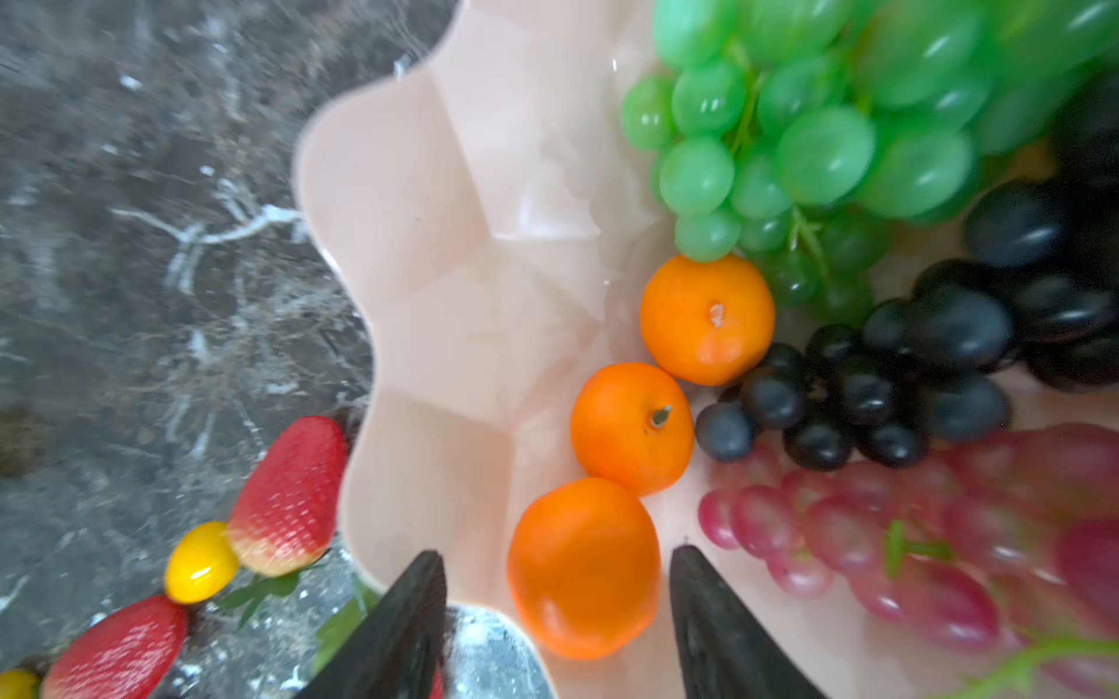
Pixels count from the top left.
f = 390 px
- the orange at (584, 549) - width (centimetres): 4.1
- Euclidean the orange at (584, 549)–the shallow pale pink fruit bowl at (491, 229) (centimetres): 9.9
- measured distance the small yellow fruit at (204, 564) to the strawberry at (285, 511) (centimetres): 5.8
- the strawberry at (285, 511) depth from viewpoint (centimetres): 15.2
